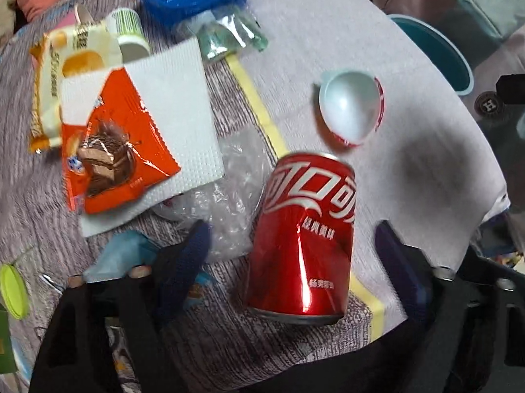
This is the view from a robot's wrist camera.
What distance separates the white bowl at (351, 109) from the camera? Use inches. Tell me briefly.
Roughly 8.4 inches.
Can you estimate how wide the white bowl at (351, 109) actually is? Use inches. Tell me briefly.
Approximately 2.1 inches.
Which has the lower depth value, the white paper napkin at (178, 109) or the red cola can at (303, 240)? Tell me briefly.
The red cola can is closer to the camera.
Let me know the depth of the orange snack wrapper at (114, 145). Use inches. Tell me briefly.
It's about 4.2 inches away.
